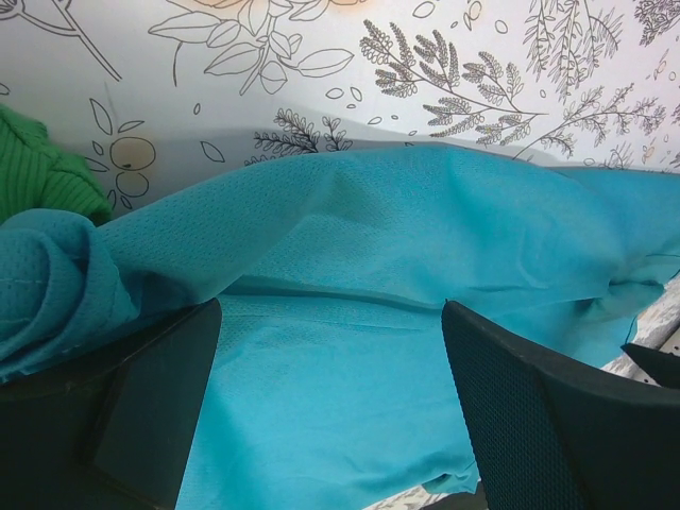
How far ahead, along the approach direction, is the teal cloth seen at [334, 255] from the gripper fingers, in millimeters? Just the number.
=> 33
